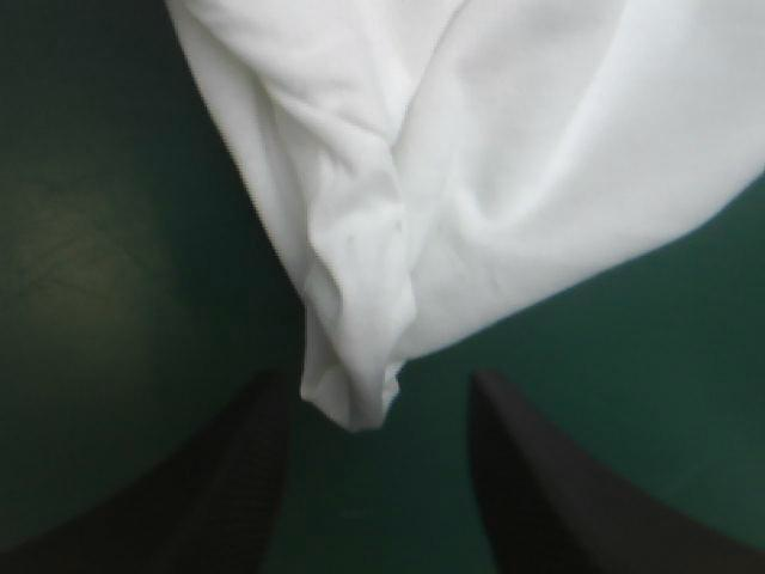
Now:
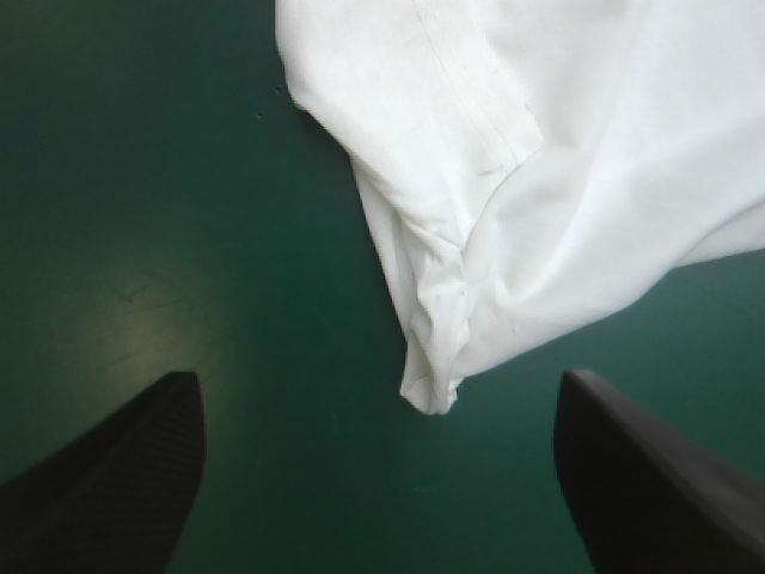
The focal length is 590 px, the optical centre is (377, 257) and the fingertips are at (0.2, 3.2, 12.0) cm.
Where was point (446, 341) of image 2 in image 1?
[370, 325]
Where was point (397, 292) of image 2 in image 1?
[276, 226]
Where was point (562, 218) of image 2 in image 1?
[578, 69]
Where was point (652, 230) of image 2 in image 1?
[742, 81]
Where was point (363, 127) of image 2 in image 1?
out of view
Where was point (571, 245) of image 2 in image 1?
[596, 120]
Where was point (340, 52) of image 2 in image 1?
out of view
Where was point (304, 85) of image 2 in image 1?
out of view
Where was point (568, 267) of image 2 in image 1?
[591, 160]
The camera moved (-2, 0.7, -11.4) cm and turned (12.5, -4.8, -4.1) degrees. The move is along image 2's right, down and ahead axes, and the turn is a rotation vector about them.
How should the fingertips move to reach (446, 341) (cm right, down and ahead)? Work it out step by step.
Match in image 1: (370, 325)
Lens distortion: small
Without the rotation = (370, 325) rotated by (-12.5, 4.8, 4.1) degrees = (411, 462)
Parallax in y = 462 - 341 = 121 px
Pixels from centre = 462 - 257 = 205 px
Depth = (focal length * move down - pixels from centre * move ahead) / parallax = (590 * 0.7 - 205 * (-11.4)) / 121 = (413 - (-2337)) / 121 = 2750 / 121 = 22.7 cm
Right of the camera = (x - centre x) * depth / focal length = (446 - 377) * 22.7 / 590 = 2.7 cm
Down from the camera = (y - centre y) * depth / focal length = (341 - 257) * 22.7 / 590 = 3.2 cm
From the fingertips = (right, down, depth) - fingertips = (2.7, 3.2, 22.7) - (0.2, 3.2, 12.0) = (2.5, 0.0, 10.7) cm
Between the fingers? no
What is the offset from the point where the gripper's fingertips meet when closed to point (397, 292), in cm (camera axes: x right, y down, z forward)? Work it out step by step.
Match in image 1: (276, 226)
Lens distortion: small
Without the rotation = (276, 226) rotated by (-12.5, 4.8, 4.1) degrees = (323, 350)
Parallax in x = 323 - 397 = -74 px
Pixels from centre = 323 - 377 = -54 px
Depth = (focal length * move right - pixels from centre * move ahead) / parallax = (590 * (-2) - (-54) * (-11.4)) / (-74) = (-1180 - 615.6) / (-74) = -1795.6 / (-74) = 24.3 cm
Right of the camera = (x - centre x) * depth / focal length = (397 - 377) * 24.3 / 590 = 0.8 cm
Down from the camera = (y - centre y) * depth / focal length = (292 - 257) * 24.3 / 590 = 1.4 cm
From the fingertips = (right, down, depth) - fingertips = (0.8, 1.4, 24.3) - (0.2, 3.2, 12.0) = (0.6, -1.8, 12.3) cm
Between the fingers? no
